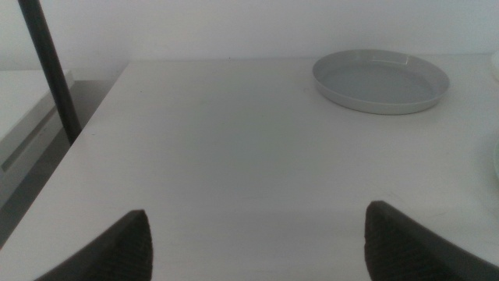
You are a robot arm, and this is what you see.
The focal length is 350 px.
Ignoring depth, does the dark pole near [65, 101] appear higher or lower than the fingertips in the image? In the image, the dark pole near [65, 101] appears higher than the fingertips.
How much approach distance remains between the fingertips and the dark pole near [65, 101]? 31.6 centimeters from the fingertips.
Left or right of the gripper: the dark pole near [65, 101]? Left, judging by the image.
